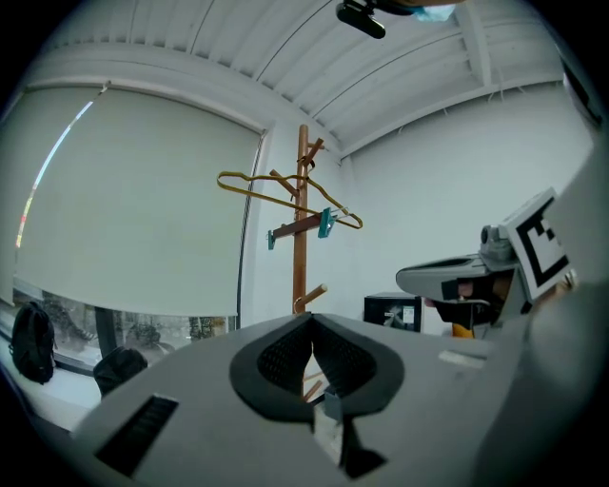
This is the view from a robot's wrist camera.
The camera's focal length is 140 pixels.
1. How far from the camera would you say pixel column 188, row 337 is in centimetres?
70.7 cm
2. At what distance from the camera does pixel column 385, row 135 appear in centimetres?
137.0 cm
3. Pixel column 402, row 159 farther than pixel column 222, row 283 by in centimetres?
38.0 cm
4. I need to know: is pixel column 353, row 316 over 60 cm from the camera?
yes
